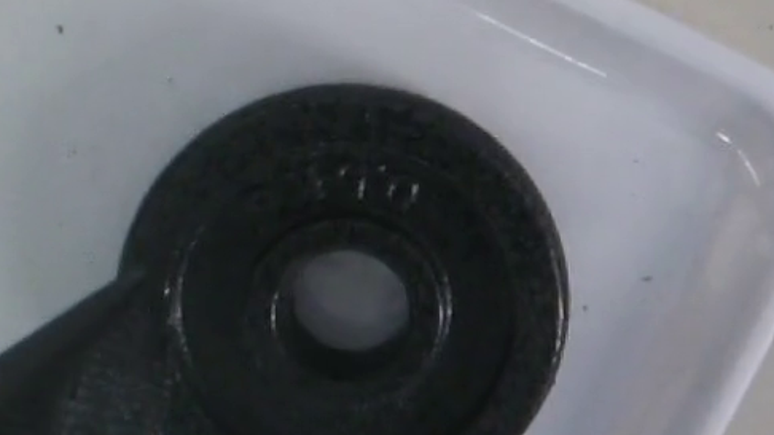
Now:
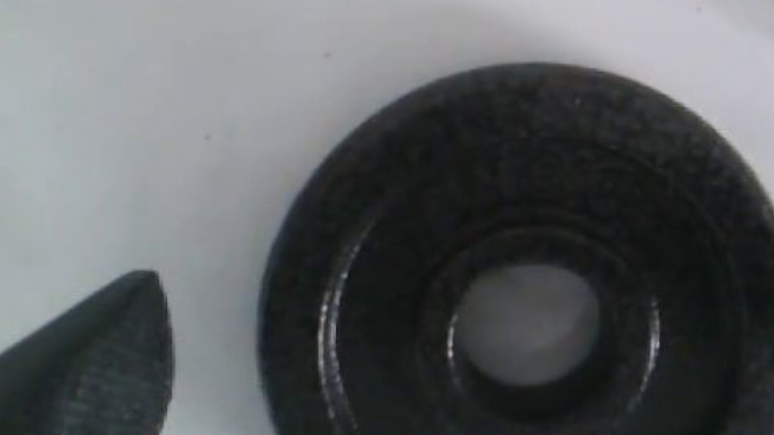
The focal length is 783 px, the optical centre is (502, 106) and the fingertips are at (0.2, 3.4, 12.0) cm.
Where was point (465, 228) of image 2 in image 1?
[283, 222]
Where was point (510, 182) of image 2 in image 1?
[318, 184]
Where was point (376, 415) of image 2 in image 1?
[214, 376]
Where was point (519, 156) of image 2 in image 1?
[325, 162]
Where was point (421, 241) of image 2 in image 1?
[248, 234]
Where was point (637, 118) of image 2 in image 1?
[416, 128]
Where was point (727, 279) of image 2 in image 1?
[500, 256]
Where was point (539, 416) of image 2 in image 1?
[355, 374]
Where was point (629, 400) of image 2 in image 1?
[424, 359]
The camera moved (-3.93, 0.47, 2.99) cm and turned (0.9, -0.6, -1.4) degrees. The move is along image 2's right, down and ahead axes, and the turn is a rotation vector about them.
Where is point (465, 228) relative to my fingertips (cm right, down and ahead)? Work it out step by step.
Same point in image 1: (283, 222)
Lens distortion: small
Corrected for the turn = (283, 222) rotated by (-0.9, 0.6, 1.4) degrees = (288, 229)
Disparity in x = 288 − 465 = -177 px
Pixels from centre = 288 − 502 = -214 px
Depth = (focal length × move right − pixels from centre × move ahead) ÷ disparity = (783 × (-3.93) − (-214) × 2.99) ÷ (-177) = (-3077.19 − (-639.86)) ÷ (-177) = -2437.33 ÷ (-177) = 13.8 cm
Right of the camera = (x − centre x) × depth ÷ focal length = (465 − 502) × 13.8 ÷ 783 = -0.7 cm
Down from the camera = (y − centre y) × depth ÷ focal length = (228 − 106) × 13.8 ÷ 783 = 2.2 cm
Offset = (right, down, depth) − fingertips = (-0.7, 2.2, 13.8) − (0.2, 3.4, 12.0) = (-0.9, -1.2, 1.8) cm
Between the fingers? no
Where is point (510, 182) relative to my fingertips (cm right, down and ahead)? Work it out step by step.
Same point in image 1: (318, 184)
Lens distortion: small
Corrected for the turn = (318, 184) rotated by (-0.9, 0.6, 1.4) degrees = (324, 192)
Disparity in x = 324 − 510 = -186 px
Pixels from centre = 324 − 502 = -178 px
Depth = (focal length × move right − pixels from centre × move ahead) ÷ disparity = (783 × (-3.93) − (-178) × 2.99) ÷ (-186) = (-3077.19 − (-532.22)) ÷ (-186) = -2544.97 ÷ (-186) = 13.7 cm
Right of the camera = (x − centre x) × depth ÷ focal length = (510 − 502) × 13.7 ÷ 783 = 0.1 cm
Down from the camera = (y − centre y) × depth ÷ focal length = (182 − 106) × 13.7 ÷ 783 = 1.3 cm
Offset = (right, down, depth) − fingertips = (0.1, 1.3, 13.7) − (0.2, 3.4, 12.0) = (-0.1, -2.1, 1.7) cm
Between the fingers? no
